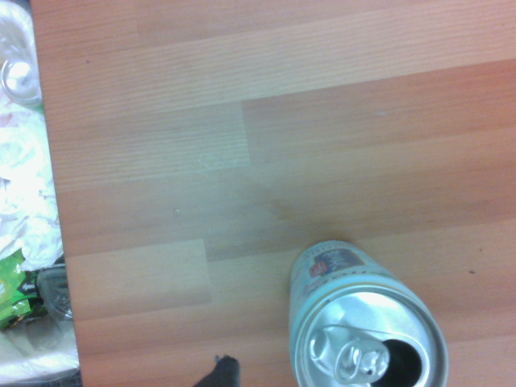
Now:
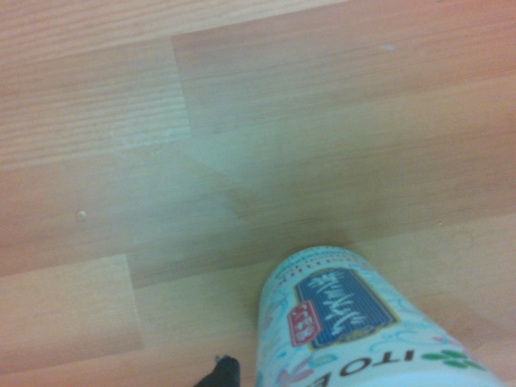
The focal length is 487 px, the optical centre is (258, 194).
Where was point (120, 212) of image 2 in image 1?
[201, 211]
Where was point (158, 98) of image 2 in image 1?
[230, 139]
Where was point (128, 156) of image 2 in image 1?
[209, 175]
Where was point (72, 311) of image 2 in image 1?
[167, 275]
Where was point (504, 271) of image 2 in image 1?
[458, 264]
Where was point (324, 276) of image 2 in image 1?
[331, 249]
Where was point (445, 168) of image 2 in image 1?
[419, 192]
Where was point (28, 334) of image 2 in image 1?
[137, 289]
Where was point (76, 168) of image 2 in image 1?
[175, 181]
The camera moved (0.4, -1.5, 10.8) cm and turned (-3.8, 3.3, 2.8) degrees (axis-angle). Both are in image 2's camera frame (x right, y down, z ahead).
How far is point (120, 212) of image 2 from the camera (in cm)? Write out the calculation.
Match in image 1: (201, 211)
Lens distortion: small
Corrected for the turn = (201, 211) rotated by (3.8, -3.3, -2.8) degrees = (172, 182)
Parallax in x = 172 - 120 = 52 px
Pixels from centre = 172 - 258 = -86 px
Depth = (focal length * move right - pixels from centre * move ahead) / parallax = (487 * 0.4 - (-86) * 10.8) / 52 = (194.8 - (-928.8)) / 52 = 1123.6 / 52 = 21.6 cm
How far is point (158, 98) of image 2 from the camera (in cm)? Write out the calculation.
Match in image 1: (230, 139)
Lens distortion: small
Corrected for the turn = (230, 139) rotated by (3.8, -3.3, -2.8) degrees = (198, 108)
Parallax in x = 198 - 158 = 40 px
Pixels from centre = 198 - 258 = -60 px
Depth = (focal length * move right - pixels from centre * move ahead) / parallax = (487 * 0.4 - (-60) * 10.8) / 40 = (194.8 - (-648)) / 40 = 842.8 / 40 = 21.1 cm
